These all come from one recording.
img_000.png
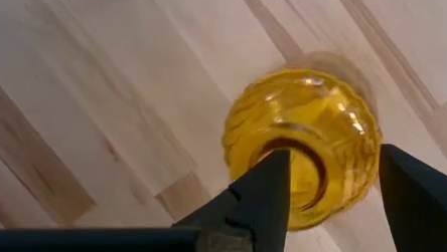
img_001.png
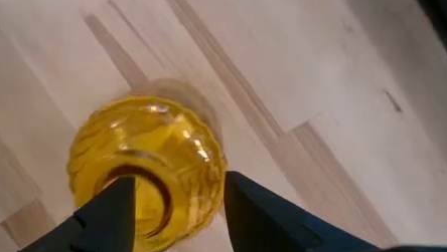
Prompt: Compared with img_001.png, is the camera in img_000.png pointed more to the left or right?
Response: left

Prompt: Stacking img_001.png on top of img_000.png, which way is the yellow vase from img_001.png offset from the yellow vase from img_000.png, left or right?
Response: left

